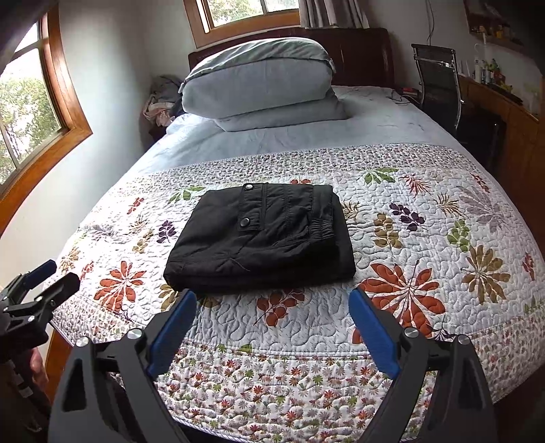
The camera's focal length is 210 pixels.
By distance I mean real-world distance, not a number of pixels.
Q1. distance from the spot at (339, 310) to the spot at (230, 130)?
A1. Roughly 101.0 centimetres.

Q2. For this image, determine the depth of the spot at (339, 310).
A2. It's 30.1 centimetres away.

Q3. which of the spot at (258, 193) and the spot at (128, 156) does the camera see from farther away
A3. The farther one is the spot at (128, 156).

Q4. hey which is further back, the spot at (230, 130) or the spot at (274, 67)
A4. Looks like the spot at (230, 130).

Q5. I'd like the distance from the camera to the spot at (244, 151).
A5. I'd estimate 78.9 centimetres.

